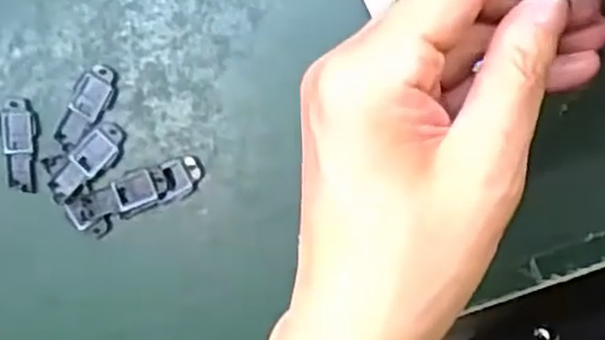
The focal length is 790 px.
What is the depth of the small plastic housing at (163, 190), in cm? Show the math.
Opposite edges: (115, 199), (204, 170)
Real size ≈ 4.0 cm
Size in pixels = √((204 − 115)² + (199 − 170)²) = 94 px
Depth = focal length × real size / size in pixels = 790 × 4.0 / 94 = 33.6 cm
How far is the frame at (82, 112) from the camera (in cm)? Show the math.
Opposite edges: (107, 65), (67, 151)
Real size ≈ 4.0 cm
Size in pixels = √((107 − 67)² + (151 − 65)²) = 95 px
Depth = focal length × real size / size in pixels = 790 × 4.0 / 95 = 33.3 cm
